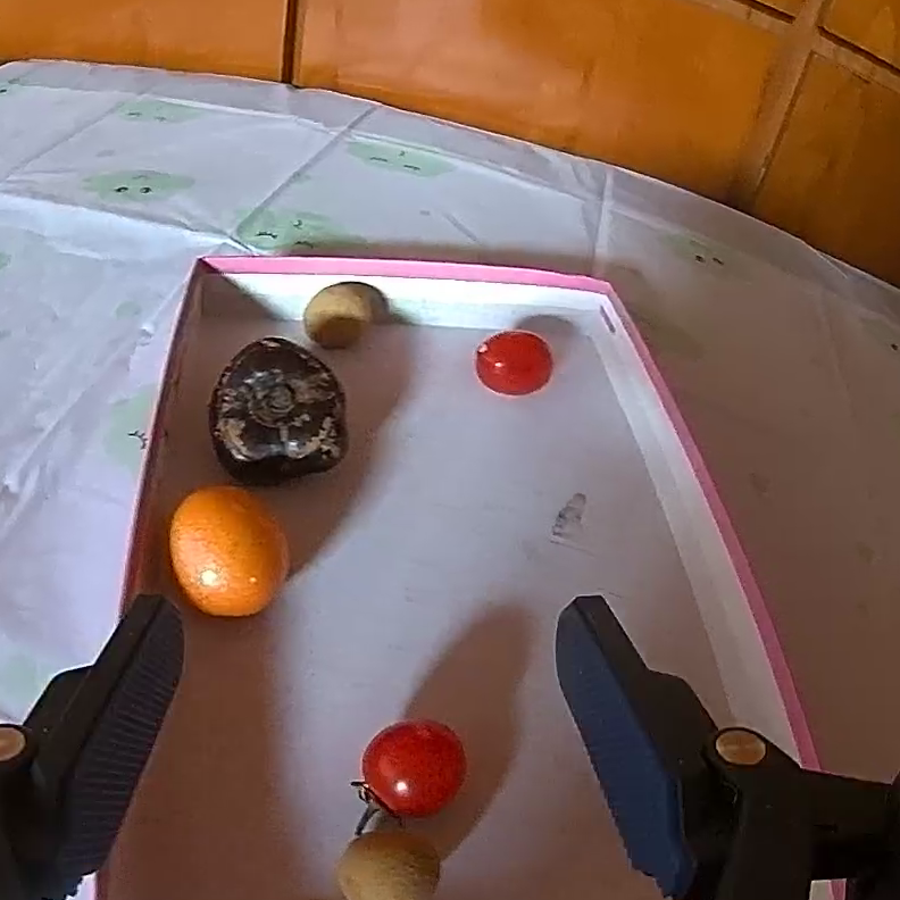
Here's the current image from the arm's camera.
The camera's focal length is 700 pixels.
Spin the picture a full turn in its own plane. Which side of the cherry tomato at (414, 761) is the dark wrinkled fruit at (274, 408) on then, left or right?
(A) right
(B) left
(B)
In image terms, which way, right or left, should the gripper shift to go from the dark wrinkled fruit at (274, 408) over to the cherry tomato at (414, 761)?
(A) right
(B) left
(A)
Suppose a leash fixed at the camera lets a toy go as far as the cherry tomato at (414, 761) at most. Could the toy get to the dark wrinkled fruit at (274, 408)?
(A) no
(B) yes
(A)
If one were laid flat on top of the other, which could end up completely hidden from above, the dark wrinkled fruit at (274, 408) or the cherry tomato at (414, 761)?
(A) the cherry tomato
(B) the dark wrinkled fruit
(A)
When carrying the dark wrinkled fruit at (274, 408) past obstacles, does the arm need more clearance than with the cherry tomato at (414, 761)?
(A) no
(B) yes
(B)
